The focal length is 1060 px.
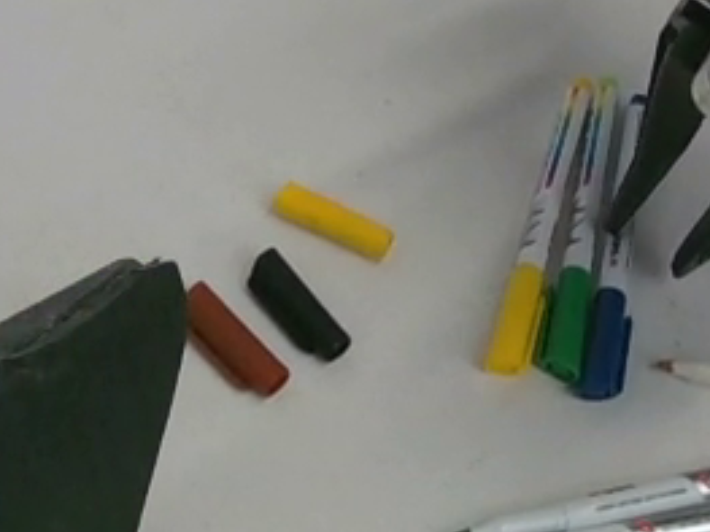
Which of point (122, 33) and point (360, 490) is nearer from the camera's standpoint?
point (360, 490)

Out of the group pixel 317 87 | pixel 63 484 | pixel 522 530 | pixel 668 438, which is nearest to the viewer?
pixel 63 484

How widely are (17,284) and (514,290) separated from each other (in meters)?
0.159

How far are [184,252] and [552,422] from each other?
5.22 inches

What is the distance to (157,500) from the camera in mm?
314

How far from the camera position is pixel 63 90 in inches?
15.47

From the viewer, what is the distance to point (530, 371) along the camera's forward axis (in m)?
0.352

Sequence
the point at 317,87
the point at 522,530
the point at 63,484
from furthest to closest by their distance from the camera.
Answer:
the point at 317,87 > the point at 522,530 > the point at 63,484

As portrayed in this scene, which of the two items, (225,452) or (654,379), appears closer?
(225,452)

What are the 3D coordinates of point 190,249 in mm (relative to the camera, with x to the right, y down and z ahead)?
(-53, -6, 361)

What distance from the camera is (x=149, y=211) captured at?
14.49 inches

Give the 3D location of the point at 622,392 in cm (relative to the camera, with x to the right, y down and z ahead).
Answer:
(8.9, 4.2, 35.1)

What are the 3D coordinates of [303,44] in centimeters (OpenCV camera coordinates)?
(-2.0, -8.8, 42.1)

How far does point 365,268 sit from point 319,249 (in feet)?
0.056

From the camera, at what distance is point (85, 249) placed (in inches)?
14.03

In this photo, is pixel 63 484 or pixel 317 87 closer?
pixel 63 484

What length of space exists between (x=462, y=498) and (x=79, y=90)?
200 mm

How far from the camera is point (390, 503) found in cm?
32.1

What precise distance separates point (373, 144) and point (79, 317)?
28.1 centimetres

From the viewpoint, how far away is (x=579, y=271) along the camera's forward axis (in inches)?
14.37

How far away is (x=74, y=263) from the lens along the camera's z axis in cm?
35.4

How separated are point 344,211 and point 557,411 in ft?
0.323

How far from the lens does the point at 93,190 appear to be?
0.370 meters
